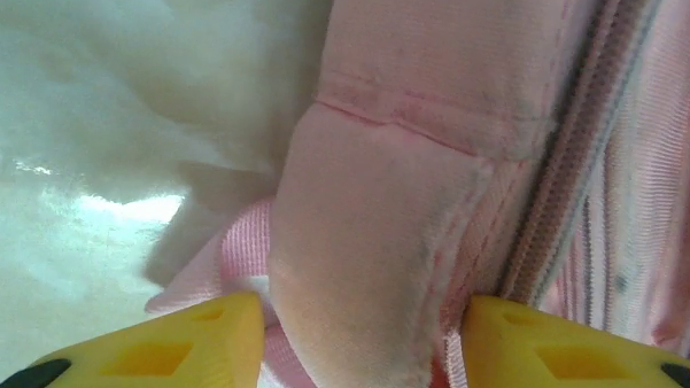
State whether the bag at <458, 44> appears left or right of the gripper.
[A] left [B] right
B
how far forward must the claw go to be level with the bag at <458, 44>
(in millimeters)
10 millimeters
Please report the up or down distance, in the wrist camera image, between the gripper's pointing line and the bag at <458, 44>.
[A] up: 54 millimeters [B] down: 54 millimeters
A
